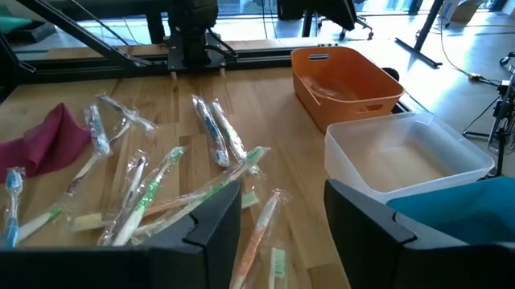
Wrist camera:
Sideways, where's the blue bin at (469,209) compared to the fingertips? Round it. Right 0.25 m.
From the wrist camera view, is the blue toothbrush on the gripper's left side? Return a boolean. True
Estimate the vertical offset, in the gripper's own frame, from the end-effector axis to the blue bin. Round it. Down 0.14 m.
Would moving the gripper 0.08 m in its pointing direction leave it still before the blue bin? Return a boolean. True
